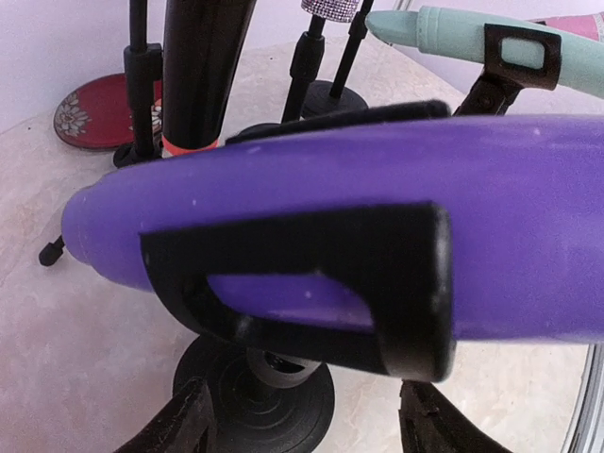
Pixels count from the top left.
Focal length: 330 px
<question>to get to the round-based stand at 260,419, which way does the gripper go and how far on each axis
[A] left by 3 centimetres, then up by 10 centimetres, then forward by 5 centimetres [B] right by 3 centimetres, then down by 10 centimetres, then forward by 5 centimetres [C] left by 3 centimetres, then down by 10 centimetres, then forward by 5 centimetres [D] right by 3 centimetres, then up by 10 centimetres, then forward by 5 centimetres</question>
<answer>[C] left by 3 centimetres, then down by 10 centimetres, then forward by 5 centimetres</answer>
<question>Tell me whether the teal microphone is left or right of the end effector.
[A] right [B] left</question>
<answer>[A] right</answer>
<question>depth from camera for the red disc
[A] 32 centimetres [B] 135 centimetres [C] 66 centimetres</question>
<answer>[A] 32 centimetres</answer>
